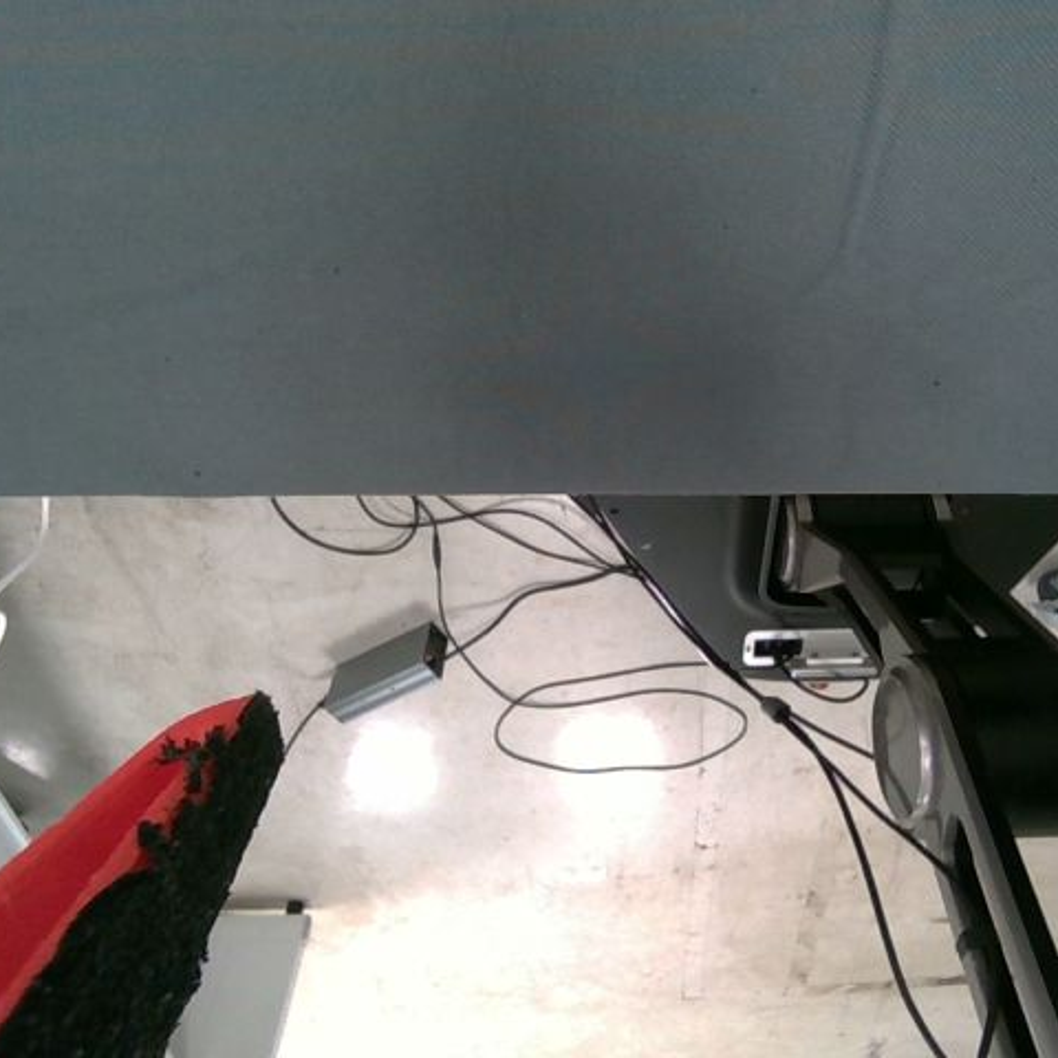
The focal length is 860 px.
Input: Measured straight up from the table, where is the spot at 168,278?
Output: roughly 0.0 inches
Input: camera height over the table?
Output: roughly 8.4 inches
